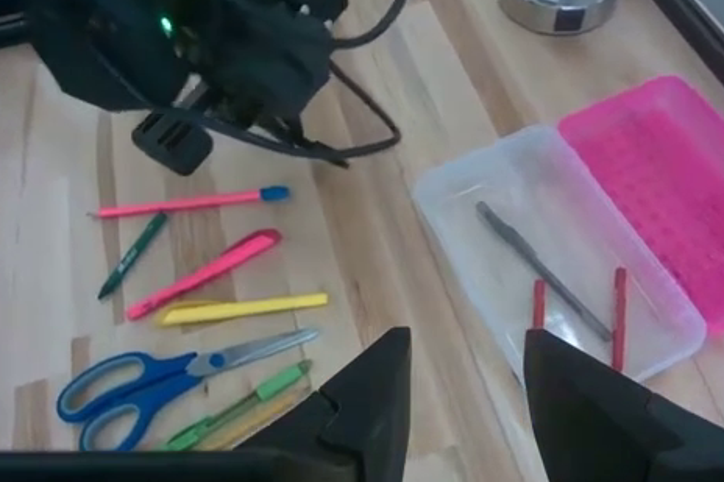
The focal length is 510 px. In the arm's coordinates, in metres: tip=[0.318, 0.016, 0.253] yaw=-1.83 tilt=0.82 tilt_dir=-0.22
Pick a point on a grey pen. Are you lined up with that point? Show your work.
Grey pen: at (540, 265)
Where the gripper would land if lowered straight down: (452, 461)
Offset right in the picture ≈ 0.074 m
Offset up in the picture ≈ 0.146 m
Picture right, in the arm's axes = (cos(yaw), sin(yaw)) = (cos(-1.83), sin(-1.83)) = (-0.256, -0.967)
Picture up, in the arm's axes = (-sin(yaw), cos(yaw)) = (0.967, -0.256)
Move = offset right · picture right + offset up · picture up = 0.074 · (-0.256, -0.967) + 0.146 · (0.967, -0.256) = (0.122, -0.109) m
New position = tip + move = (0.318, 0.016) + (0.122, -0.109) = (0.440, -0.093) m
Distance to move = √(0.122² + (-0.109)²) = 0.164 m
Lined up (within 0.02 m)? 0.164 ≥ 0.02, so no
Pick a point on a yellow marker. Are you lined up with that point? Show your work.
Yellow marker: at (245, 308)
Where the gripper would land if lowered straight down: (452, 461)
Offset right in the picture ≈ -0.160 m
Offset up in the picture ≈ 0.114 m
Picture right, in the arm's axes = (cos(yaw), sin(yaw)) = (cos(-1.83), sin(-1.83)) = (-0.256, -0.967)
Picture up, in the arm's axes = (-sin(yaw), cos(yaw)) = (0.967, -0.256)
Move = offset right · picture right + offset up · picture up = -0.160 · (-0.256, -0.967) + 0.114 · (0.967, -0.256) = (0.151, 0.126) m
New position = tip + move = (0.318, 0.016) + (0.151, 0.126) = (0.469, 0.142) m
Distance to move = √(0.151² + 0.126²) = 0.197 m
Lined up (within 0.02 m)? 0.197 ≥ 0.02, so no
